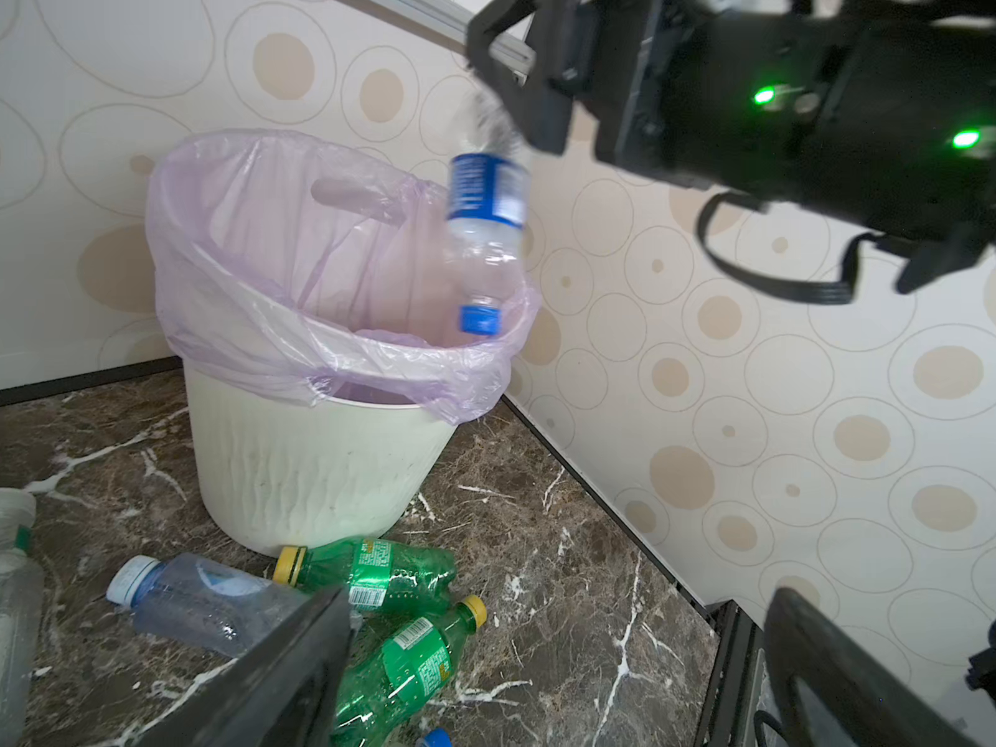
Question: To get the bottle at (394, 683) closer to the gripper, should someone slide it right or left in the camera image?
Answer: right

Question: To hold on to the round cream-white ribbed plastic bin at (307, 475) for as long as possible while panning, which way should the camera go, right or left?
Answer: left

